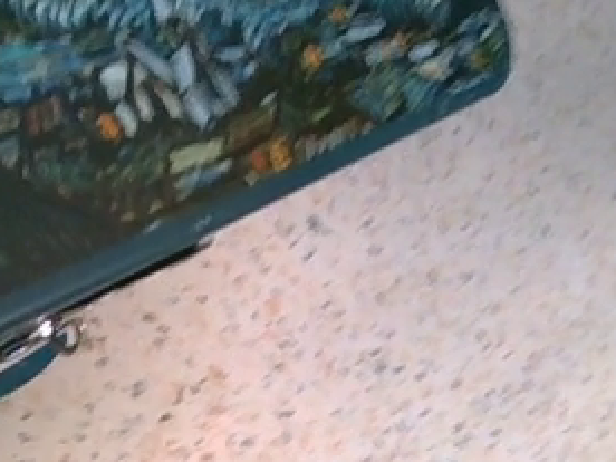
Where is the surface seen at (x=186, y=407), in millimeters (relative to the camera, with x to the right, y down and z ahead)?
(-25, 36, 176)

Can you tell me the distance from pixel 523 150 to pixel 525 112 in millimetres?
16

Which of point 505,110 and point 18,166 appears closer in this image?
point 18,166

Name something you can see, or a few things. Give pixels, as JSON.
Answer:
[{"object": "padlock", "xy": [12, 358]}]

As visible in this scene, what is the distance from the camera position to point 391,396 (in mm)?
218

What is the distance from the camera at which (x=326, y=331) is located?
210 millimetres

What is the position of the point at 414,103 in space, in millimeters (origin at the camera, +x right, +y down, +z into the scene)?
(15, -18, 128)

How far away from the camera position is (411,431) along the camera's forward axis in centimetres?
21.9

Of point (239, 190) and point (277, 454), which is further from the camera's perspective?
point (277, 454)

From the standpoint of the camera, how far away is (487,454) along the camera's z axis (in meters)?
0.235

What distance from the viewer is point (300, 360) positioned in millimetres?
201

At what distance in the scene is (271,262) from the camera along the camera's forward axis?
0.670 feet

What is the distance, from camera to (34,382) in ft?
0.506

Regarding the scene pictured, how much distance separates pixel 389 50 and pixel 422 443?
121 millimetres

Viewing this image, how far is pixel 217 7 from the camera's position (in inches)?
4.21

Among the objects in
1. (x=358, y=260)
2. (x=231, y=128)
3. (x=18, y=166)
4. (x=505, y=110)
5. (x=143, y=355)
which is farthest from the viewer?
(x=505, y=110)

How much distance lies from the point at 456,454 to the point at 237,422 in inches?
2.72

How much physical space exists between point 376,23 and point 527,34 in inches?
8.17
